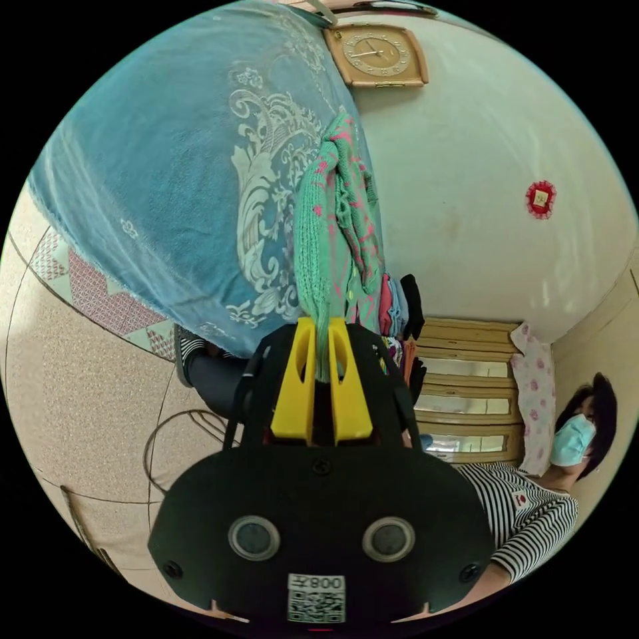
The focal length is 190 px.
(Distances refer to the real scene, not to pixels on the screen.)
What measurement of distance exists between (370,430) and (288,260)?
22.7cm

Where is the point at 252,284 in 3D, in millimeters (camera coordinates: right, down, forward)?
(-77, -45, 199)

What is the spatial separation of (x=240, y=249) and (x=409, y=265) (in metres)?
1.599

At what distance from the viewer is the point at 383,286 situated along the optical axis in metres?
1.344

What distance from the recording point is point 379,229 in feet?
3.587

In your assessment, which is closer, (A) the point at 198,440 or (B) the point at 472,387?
(A) the point at 198,440

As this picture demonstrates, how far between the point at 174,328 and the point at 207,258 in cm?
62.4

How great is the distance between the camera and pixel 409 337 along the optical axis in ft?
4.586

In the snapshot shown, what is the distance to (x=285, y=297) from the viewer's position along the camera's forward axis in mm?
248

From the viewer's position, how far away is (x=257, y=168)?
0.158 m

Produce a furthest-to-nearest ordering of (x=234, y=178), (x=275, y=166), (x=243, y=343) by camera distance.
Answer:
(x=243, y=343), (x=275, y=166), (x=234, y=178)

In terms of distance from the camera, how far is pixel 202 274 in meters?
0.160

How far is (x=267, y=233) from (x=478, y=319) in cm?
251.6

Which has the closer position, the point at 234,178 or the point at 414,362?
the point at 234,178

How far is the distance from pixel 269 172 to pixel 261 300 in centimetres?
16.0

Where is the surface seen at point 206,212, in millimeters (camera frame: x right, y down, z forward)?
(-97, -95, 124)

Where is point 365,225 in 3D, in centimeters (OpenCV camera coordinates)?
(13.5, -30.1, 51.7)

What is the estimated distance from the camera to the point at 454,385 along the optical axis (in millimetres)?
1610

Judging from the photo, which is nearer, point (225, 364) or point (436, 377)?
point (225, 364)

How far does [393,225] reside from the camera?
1.153 m

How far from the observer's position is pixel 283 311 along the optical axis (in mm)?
255

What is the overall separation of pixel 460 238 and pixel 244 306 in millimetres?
1507

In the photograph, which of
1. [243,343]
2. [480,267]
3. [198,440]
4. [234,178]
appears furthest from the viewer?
[480,267]
